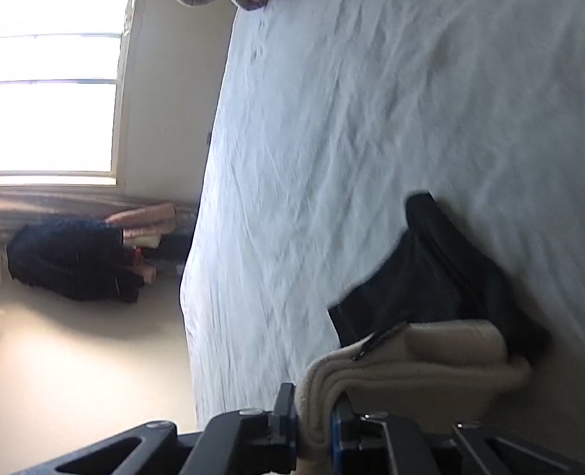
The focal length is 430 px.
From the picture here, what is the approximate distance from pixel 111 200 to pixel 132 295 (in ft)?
2.155

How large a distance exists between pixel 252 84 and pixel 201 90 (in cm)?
166.7

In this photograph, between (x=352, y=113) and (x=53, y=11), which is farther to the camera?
(x=53, y=11)

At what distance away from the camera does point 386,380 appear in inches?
5.43

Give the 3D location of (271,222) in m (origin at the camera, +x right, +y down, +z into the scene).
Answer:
(-0.034, -0.025, 0.692)

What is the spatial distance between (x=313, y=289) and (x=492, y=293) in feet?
1.025

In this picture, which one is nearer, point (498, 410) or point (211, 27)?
point (498, 410)

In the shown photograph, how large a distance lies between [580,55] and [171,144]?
104.38 inches

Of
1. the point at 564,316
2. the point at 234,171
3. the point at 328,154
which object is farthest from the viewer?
the point at 234,171

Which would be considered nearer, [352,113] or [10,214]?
[352,113]

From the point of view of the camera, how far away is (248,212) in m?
0.854

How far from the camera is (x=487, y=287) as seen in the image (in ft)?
0.693

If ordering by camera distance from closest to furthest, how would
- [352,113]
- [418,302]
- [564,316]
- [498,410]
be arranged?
[564,316], [498,410], [418,302], [352,113]

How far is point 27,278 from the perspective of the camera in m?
2.503

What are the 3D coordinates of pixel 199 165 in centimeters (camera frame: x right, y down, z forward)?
(-60.5, -47.8, 271.8)

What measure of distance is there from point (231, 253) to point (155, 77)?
5.858 feet

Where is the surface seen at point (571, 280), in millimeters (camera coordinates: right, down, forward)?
(133, 17, 172)

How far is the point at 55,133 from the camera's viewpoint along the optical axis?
248.4 cm

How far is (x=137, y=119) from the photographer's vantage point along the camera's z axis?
8.106 ft

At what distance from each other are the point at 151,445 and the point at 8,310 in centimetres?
301.8

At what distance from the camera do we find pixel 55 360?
2.226 m

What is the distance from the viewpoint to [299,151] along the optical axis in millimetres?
588

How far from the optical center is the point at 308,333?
512 millimetres
